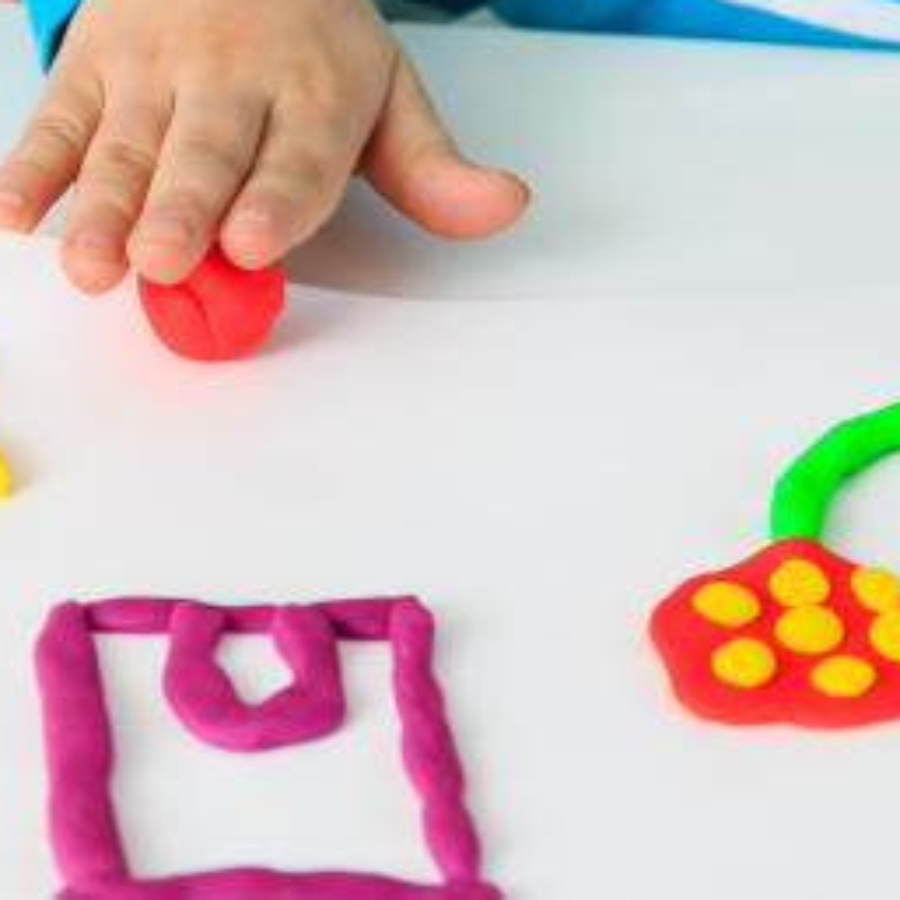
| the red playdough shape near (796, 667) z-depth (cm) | 55.2 |
